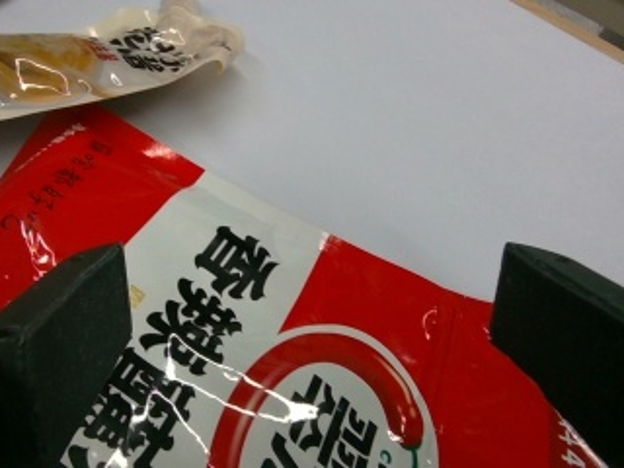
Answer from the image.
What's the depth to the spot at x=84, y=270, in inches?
about 3 in
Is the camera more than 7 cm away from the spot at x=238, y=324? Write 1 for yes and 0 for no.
1
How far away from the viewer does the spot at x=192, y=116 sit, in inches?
about 8 in
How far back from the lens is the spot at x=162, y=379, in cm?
about 12 cm
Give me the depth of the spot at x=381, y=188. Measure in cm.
about 20 cm
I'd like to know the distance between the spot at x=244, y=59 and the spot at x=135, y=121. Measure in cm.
about 8 cm
